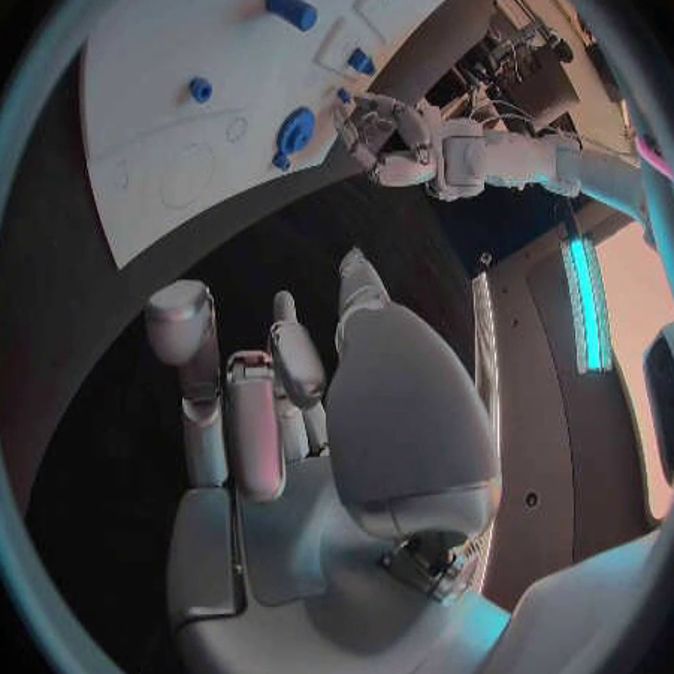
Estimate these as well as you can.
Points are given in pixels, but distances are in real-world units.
1. Please estimate how far pixel (280, 117) lies from pixel (203, 177).
107 millimetres
2. Please report the distance between the lens and pixel (203, 177).
164 millimetres
3. What is the depth value of pixel (224, 136)?
145 millimetres
4. Tell me which of pixel (229, 144) and pixel (205, 145) sits nearer to the lens.
pixel (205, 145)
